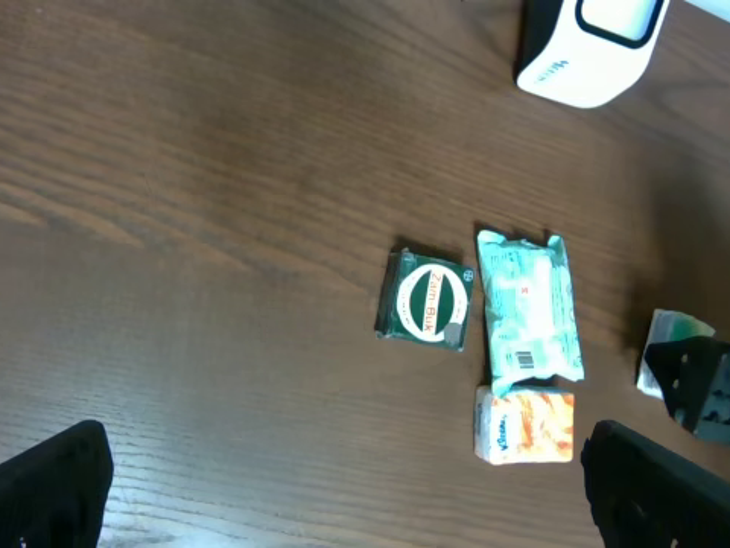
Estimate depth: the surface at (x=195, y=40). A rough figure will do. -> 13 in or so.
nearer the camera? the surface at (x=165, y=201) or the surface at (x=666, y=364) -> Looks like the surface at (x=165, y=201).
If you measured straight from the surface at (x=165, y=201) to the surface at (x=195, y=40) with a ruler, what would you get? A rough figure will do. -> About 5 in, straight-line.
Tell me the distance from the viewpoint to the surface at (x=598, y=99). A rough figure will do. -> It's about 16 in away.
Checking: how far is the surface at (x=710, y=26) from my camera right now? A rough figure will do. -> I'd say 20 in.
